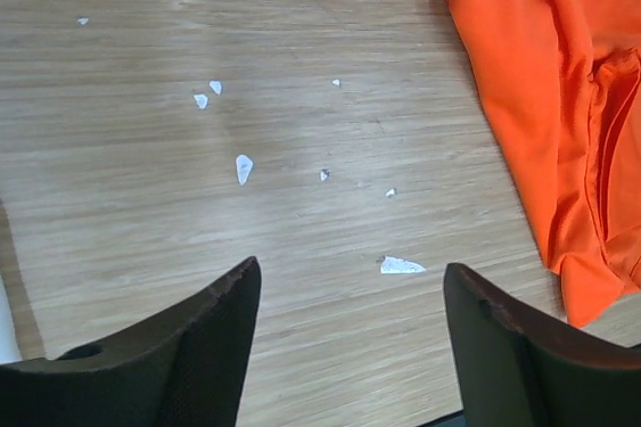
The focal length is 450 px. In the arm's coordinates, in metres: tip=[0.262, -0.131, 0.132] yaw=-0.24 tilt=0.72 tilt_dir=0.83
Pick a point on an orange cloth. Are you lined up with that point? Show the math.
Orange cloth: at (596, 35)
Where the gripper would land if it went straight down: (274, 194)
Gap right in the picture ≈ 0.231 m
Gap up in the picture ≈ 0.097 m
Picture right, in the arm's axes = (cos(yaw), sin(yaw)) = (cos(-0.24), sin(-0.24)) = (0.971, -0.238)
Picture up, in the arm's axes = (-sin(yaw), cos(yaw)) = (0.238, 0.971)
Move = gap right × picture right + gap up × picture up = 0.231 × (0.971, -0.238) + 0.097 × (0.238, 0.971) = (0.247, 0.039) m
New position = tip + move = (0.262, -0.131) + (0.247, 0.039) = (0.509, -0.092) m
Length of the move = √(0.247² + 0.039²) = 0.250 m
Lined up (within 0.02 m)? 0.250 ≥ 0.02, so no
